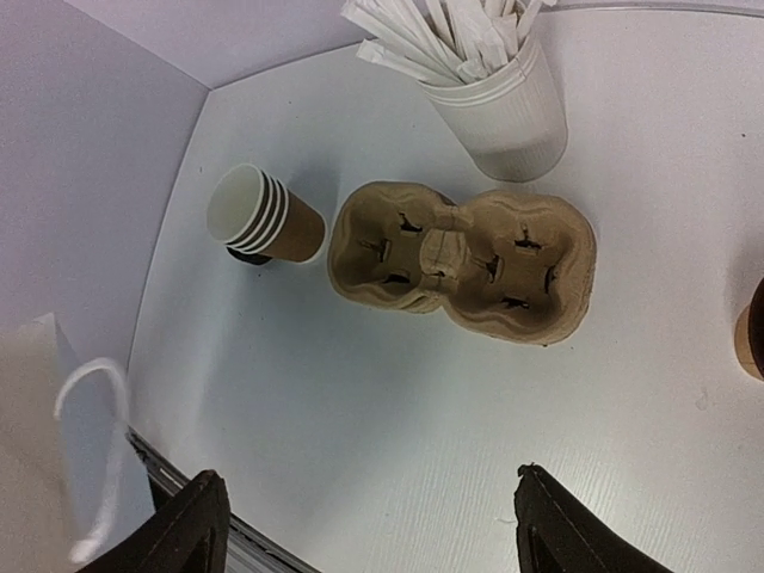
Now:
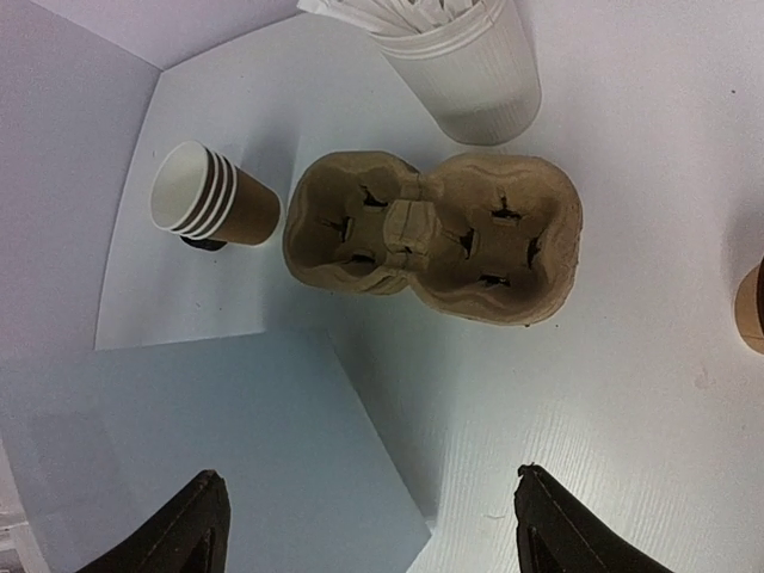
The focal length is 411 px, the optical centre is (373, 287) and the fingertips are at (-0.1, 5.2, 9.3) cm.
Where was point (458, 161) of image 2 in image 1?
[488, 197]
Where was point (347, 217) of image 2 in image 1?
[385, 240]
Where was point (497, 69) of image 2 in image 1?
[527, 117]
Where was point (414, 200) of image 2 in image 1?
[447, 230]
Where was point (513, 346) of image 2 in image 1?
[530, 364]
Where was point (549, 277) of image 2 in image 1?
[562, 303]
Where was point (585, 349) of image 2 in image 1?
[595, 369]
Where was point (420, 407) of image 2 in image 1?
[444, 418]
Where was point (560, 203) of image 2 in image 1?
[575, 238]
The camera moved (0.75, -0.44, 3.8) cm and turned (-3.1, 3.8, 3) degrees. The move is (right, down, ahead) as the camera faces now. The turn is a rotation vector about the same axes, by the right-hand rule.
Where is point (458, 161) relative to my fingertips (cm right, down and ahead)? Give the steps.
Match in image 1: (488, 197)
Lens distortion: small
Without the rotation = (488, 197) rotated by (3.1, -3.8, -3) degrees = (455, 170)
Disparity in y = 170 - 161 = 9 px, too small to triangulate
Depth by eye ≈ 25.1 cm
Right of the camera ≈ 5.5 cm
Down from the camera ≈ -8.0 cm
From the fingertips = (right, down, depth) - fingertips = (5.5, -8.0, 25.1) - (-0.1, 5.2, 9.3) = (5.6, -13.2, 15.8) cm
Is that point where the fingertips would close? no
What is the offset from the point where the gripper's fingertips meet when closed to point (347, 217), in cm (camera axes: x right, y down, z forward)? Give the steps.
Match in image 1: (385, 240)
Lens distortion: small
Without the rotation = (385, 240) rotated by (3.1, -3.8, -3) degrees = (355, 217)
Disparity in x = 355 - 347 = 8 px, too small to triangulate
Depth by eye ≈ 33.7 cm
Right of the camera = (x - centre x) * depth / focal length = (347 - 373) * 33.7 / 411 = -2.1 cm
Down from the camera = (y - centre y) * depth / focal length = (217 - 287) * 33.7 / 411 = -5.7 cm
From the fingertips = (right, down, depth) - fingertips = (-2.1, -5.7, 33.7) - (-0.1, 5.2, 9.3) = (-2.0, -10.9, 24.4) cm
Is that point where the fingertips would close? no
